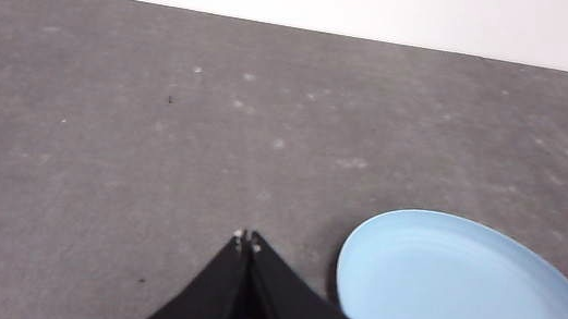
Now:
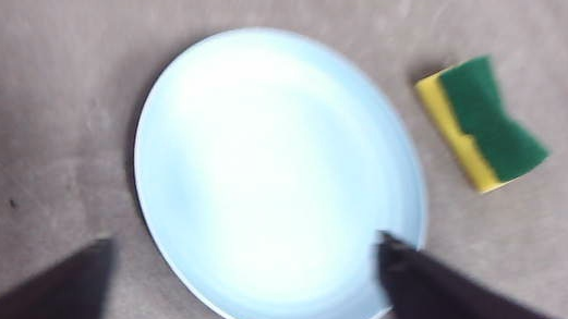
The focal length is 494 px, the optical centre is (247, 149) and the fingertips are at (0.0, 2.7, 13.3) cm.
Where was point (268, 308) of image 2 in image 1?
out of view
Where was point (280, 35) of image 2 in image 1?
[459, 218]
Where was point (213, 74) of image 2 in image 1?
[400, 238]
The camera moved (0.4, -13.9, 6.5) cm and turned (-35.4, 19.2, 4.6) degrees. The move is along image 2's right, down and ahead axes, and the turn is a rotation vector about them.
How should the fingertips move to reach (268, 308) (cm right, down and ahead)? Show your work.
Match in image 1: out of view, so can't triangulate
Depth ~ 28.6 cm
Right of the camera = (x - centre x) * depth / focal length = (268 - 247) * 28.6 / 494 = 1.2 cm
Down from the camera = (y - centre y) * depth / focal length = (308 - 149) * 28.6 / 494 = 9.2 cm
From the fingertips = (right, down, depth) - fingertips = (1.2, 9.2, 28.6) - (0.0, 2.7, 13.3) = (1.2, 6.5, 15.3) cm
Would the fingertips close on that exact spot? no
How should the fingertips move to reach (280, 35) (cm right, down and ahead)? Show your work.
Match in image 1: (459, 218)
Lens distortion: small
With the camera's turn undone = (459, 218) rotated by (35.4, -19.2, -4.6) degrees = (283, -114)
Shift in y = -114 - 35 = -149 px
Pixels from centre = -114 - 149 = -263 px
Depth = (focal length * move down - pixels from centre * move ahead) / shift = (494 * (-13.9) - (-263) * 6.5) / (-149) = (-6866.6 - (-1709.5)) / (-149) = -5157.1 / (-149) = 34.6 cm
Right of the camera = (x - centre x) * depth / focal length = (280 - 247) * 34.6 / 494 = 2.3 cm
Down from the camera = (y - centre y) * depth / focal length = (35 - 149) * 34.6 / 494 = -8.0 cm
From the fingertips = (right, down, depth) - fingertips = (2.3, -8.0, 34.6) - (0.0, 2.7, 13.3) = (2.3, -10.7, 21.3) cm
Would the fingertips close on that exact spot? no
